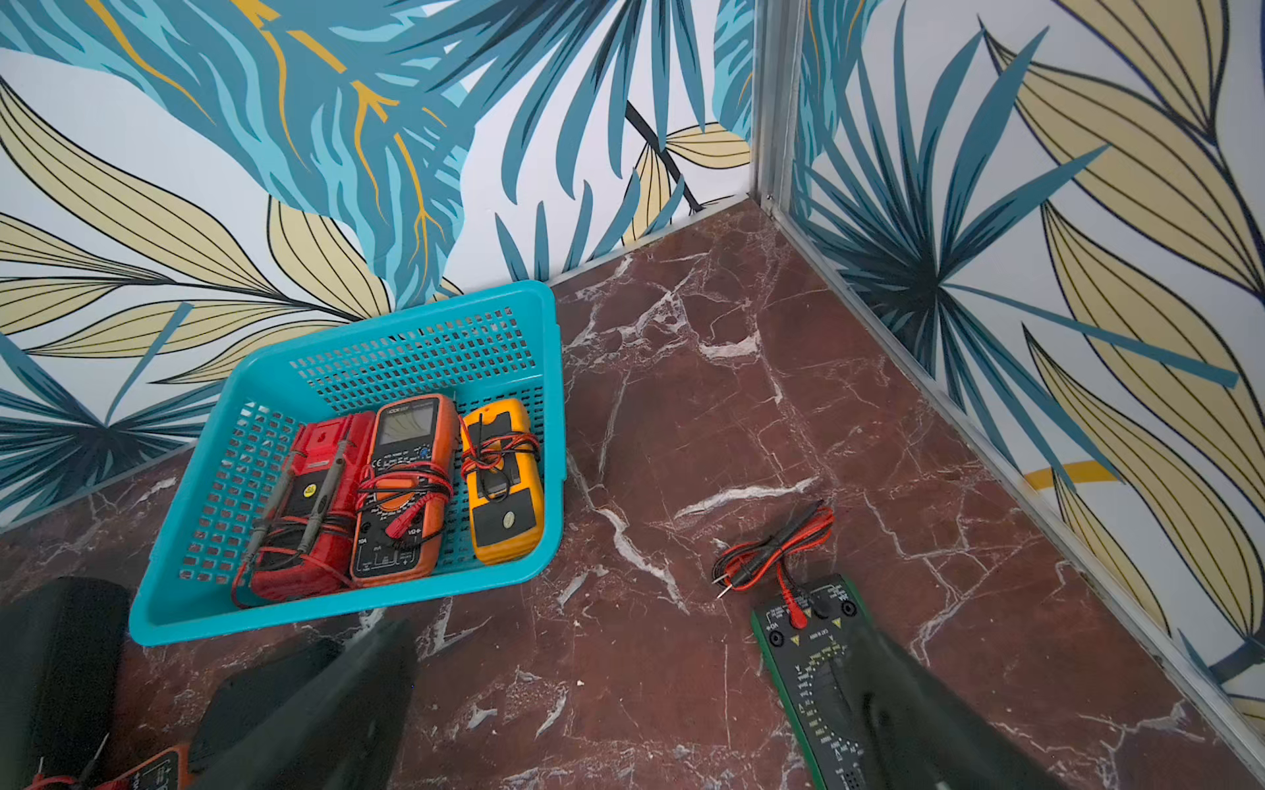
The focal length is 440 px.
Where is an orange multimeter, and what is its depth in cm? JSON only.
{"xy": [406, 486], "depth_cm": 41.4}
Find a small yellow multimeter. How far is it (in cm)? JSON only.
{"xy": [498, 442], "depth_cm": 42.6}
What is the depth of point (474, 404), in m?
0.51
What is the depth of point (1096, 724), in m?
0.28
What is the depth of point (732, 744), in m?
0.32
